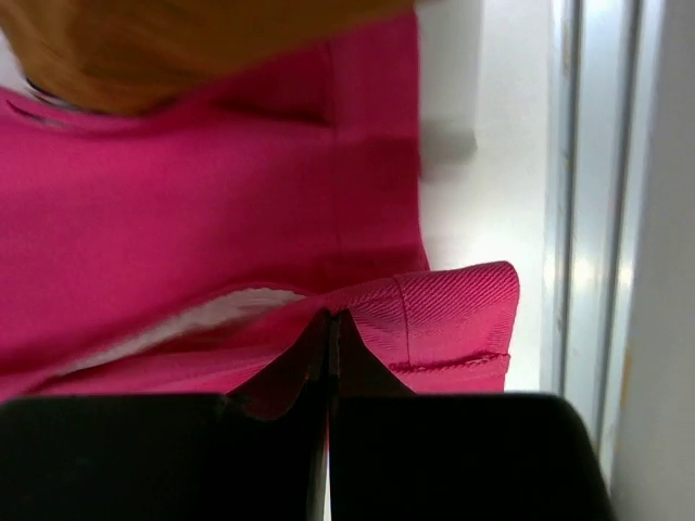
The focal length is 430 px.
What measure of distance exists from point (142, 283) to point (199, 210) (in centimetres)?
5.3

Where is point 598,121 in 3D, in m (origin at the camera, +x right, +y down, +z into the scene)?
(0.131, -0.075, 0.224)

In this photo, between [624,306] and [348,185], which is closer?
[348,185]

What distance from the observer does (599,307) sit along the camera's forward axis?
0.891ft

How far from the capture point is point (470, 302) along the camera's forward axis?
6.23 inches

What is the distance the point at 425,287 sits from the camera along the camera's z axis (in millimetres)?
156

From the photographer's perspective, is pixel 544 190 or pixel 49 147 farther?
pixel 544 190

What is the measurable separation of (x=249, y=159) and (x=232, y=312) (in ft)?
0.260

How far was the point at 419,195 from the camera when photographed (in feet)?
0.755

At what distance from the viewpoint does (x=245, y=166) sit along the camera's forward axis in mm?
213

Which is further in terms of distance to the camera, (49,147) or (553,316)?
(553,316)

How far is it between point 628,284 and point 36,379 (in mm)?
349

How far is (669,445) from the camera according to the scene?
285 millimetres

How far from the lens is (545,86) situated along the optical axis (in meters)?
0.215

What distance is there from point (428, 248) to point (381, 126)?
0.242 ft

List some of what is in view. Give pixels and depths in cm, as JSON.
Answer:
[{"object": "trousers", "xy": [456, 316], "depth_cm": 16.0}, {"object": "metal track", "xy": [592, 195], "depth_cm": 24.1}]

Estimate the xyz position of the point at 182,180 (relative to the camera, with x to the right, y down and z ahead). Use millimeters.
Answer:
(-83, -41, 213)

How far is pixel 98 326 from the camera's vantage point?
0.234m
